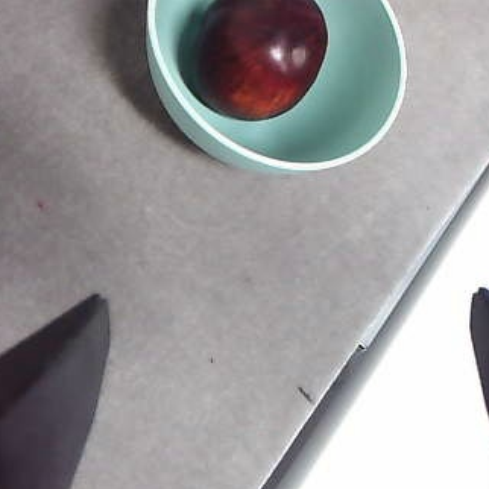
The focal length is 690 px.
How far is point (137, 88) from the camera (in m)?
0.321
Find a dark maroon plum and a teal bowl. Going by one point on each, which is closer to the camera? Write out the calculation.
Dark maroon plum: at (261, 41), depth ~ 28.5 cm
Teal bowl: at (347, 113), depth ~ 32.7 cm
Depths: 28.5 < 32.7
Closer to the camera: dark maroon plum
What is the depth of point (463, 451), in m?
0.324
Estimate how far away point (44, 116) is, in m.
0.298
